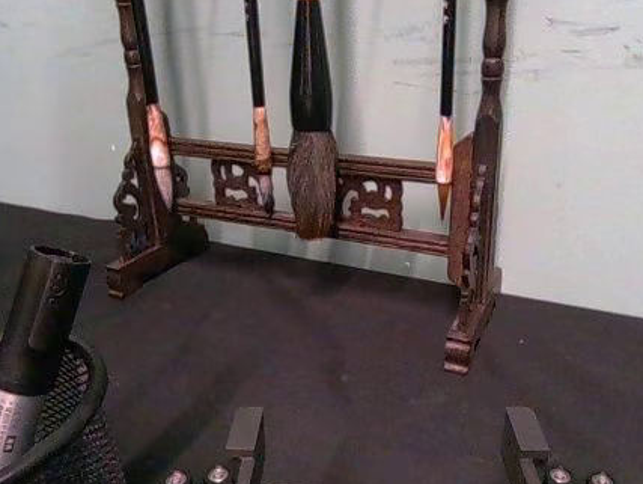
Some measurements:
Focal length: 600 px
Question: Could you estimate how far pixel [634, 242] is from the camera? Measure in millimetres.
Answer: Roughly 355 mm

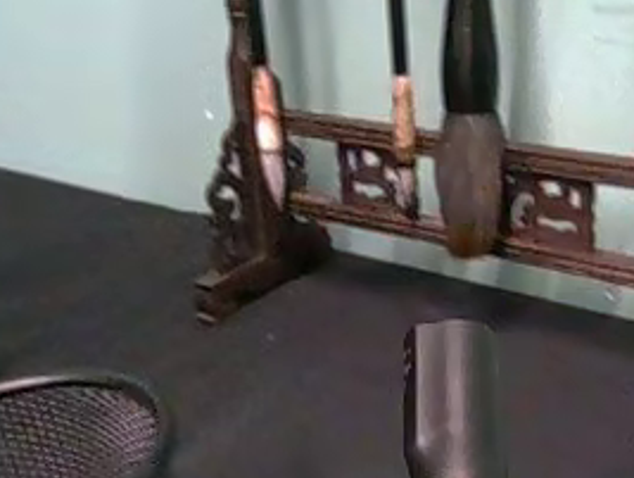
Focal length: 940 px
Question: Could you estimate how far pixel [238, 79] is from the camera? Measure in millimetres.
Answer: Roughly 493 mm

